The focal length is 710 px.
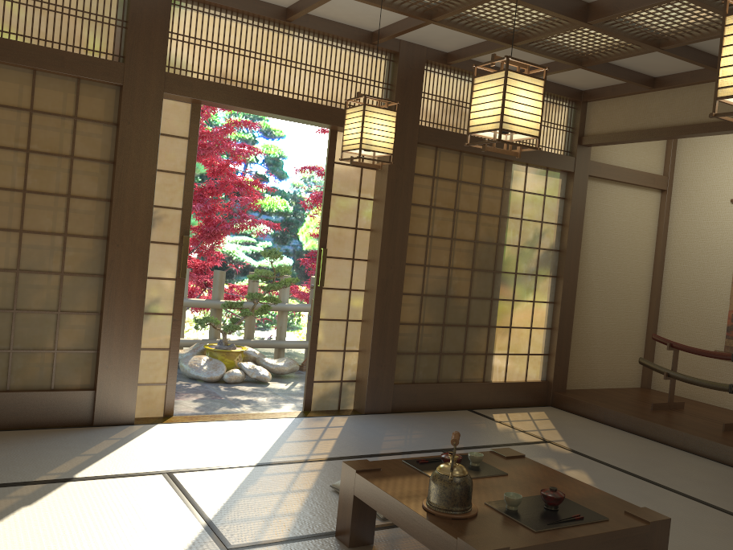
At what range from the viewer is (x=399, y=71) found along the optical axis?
221 inches

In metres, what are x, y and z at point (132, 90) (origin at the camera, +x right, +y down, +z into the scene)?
(-1.52, -1.20, 4.64)

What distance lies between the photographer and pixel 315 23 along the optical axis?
5.24 meters

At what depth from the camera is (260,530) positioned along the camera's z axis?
3282mm

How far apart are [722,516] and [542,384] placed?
9.02ft

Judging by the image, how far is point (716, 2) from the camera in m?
4.05

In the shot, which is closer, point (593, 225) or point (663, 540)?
point (663, 540)

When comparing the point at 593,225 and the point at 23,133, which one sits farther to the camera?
the point at 593,225

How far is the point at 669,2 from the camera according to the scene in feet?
13.3

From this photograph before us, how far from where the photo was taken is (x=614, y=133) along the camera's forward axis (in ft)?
20.7

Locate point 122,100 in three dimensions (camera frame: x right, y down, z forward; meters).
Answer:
(-1.57, -1.12, 4.62)

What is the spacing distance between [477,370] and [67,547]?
13.5ft

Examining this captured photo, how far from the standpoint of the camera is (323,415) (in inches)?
220

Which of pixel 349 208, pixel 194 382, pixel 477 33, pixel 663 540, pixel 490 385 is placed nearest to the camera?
pixel 663 540

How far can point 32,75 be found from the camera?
175 inches

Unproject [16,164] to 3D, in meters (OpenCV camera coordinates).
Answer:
(-2.16, -0.68, 4.44)

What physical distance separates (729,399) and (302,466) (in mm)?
4543

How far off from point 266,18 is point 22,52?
163 centimetres

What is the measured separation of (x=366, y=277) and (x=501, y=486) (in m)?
2.89

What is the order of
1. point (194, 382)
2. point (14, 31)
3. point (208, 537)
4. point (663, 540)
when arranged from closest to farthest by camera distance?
point (663, 540) < point (208, 537) < point (14, 31) < point (194, 382)

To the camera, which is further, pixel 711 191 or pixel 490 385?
pixel 711 191

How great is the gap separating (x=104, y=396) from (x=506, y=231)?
12.0 ft

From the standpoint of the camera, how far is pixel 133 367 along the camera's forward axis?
15.7ft
